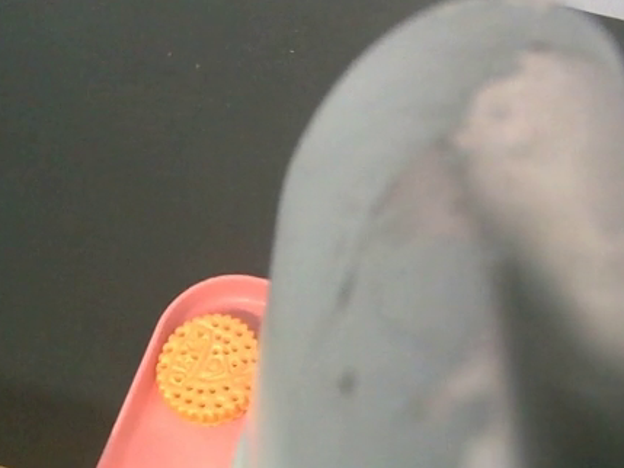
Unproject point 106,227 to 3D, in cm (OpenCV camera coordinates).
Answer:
(-10.8, -0.4, 33.4)

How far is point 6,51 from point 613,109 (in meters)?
0.389

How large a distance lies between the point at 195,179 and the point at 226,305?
8.5 cm

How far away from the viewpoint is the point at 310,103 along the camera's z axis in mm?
374

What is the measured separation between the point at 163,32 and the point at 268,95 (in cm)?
9.7

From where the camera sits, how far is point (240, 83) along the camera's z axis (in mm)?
387

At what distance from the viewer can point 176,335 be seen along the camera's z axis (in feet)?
0.932

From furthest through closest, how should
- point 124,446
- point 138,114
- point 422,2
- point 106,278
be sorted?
point 422,2 > point 138,114 > point 106,278 > point 124,446

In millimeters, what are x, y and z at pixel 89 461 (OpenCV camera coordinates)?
(-93, 95, 270)

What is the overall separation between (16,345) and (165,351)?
7.7cm

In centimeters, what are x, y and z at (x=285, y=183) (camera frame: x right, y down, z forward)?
(-1.4, -2.7, 34.2)

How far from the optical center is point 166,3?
435mm

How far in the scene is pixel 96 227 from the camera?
33.4 centimetres

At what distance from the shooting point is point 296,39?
40.7 centimetres

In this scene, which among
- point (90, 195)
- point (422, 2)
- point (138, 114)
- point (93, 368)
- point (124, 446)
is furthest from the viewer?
point (422, 2)

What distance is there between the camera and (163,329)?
287 millimetres

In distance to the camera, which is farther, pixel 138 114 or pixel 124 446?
pixel 138 114

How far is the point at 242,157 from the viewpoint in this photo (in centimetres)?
35.4

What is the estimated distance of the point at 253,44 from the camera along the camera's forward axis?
1.335 feet

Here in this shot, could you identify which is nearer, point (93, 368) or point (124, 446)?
point (124, 446)

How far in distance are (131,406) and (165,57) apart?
0.231 m

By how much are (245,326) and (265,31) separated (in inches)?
8.60

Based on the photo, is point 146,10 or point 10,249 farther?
point 146,10
